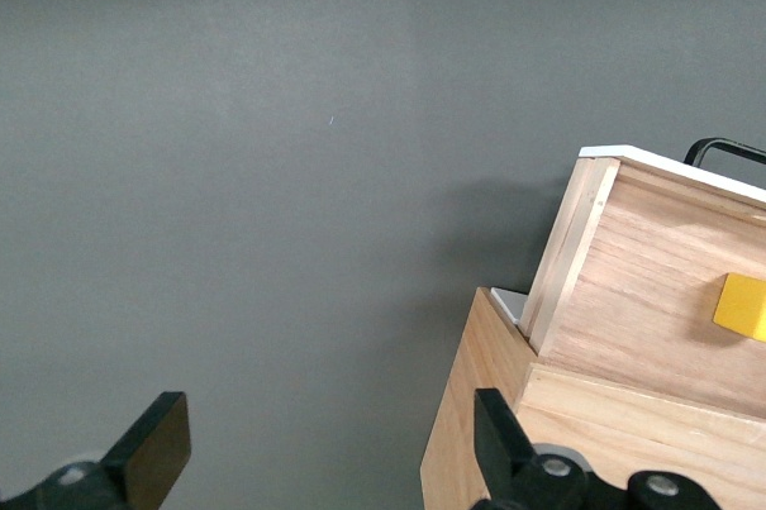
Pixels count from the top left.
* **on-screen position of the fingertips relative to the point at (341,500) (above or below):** Above
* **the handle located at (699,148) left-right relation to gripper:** Right
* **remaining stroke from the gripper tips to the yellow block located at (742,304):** 26.2 cm
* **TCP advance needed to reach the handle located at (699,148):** 24.9 cm
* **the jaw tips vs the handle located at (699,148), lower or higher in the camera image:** Lower
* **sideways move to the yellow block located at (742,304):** 34.1 cm right
